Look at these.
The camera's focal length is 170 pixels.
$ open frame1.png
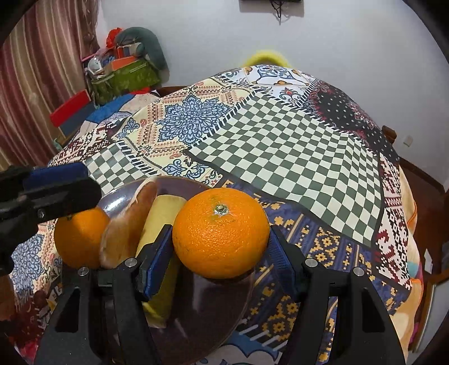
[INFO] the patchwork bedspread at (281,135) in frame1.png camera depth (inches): 9.2
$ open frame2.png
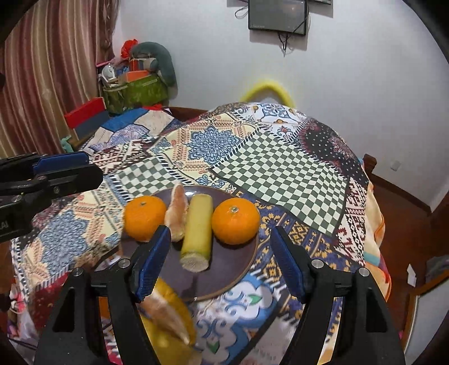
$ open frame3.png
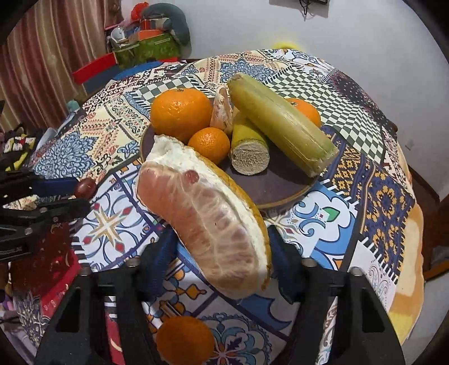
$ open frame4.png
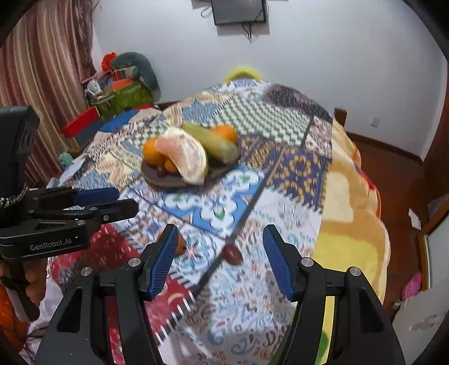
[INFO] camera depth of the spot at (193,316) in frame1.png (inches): 3.8
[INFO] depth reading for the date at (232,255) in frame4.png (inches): 6.8
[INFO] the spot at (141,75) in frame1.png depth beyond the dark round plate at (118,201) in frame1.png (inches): 37.9
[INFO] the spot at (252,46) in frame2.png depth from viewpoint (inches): 36.9
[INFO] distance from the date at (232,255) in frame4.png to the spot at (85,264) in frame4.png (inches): 8.0
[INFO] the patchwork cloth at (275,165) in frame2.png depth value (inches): 13.9
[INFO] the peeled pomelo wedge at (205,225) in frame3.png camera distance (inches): 3.6
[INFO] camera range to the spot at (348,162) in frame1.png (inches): 7.4
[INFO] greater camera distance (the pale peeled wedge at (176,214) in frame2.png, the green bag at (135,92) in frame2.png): green bag
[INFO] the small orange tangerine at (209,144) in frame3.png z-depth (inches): 5.3
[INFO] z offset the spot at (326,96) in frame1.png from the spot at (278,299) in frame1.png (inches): 7.1
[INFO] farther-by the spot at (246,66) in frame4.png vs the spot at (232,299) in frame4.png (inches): 39.4
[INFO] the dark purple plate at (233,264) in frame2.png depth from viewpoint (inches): 7.7
